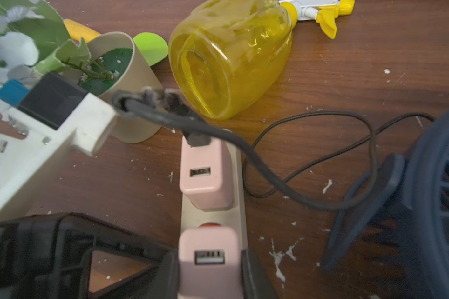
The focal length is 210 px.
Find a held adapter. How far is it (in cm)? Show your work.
Location: (207, 247)
Edge pixels: (179, 277), (241, 277)
Size in the image = 241 - 179 = 62 px
Actual size: about 2.1 cm
Distance from the camera = focal length * actual size / size in the image = 210 * 2.1 / 62 = 7.1 cm
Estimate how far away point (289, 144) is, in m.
0.19
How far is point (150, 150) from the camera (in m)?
0.24
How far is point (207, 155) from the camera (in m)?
0.12
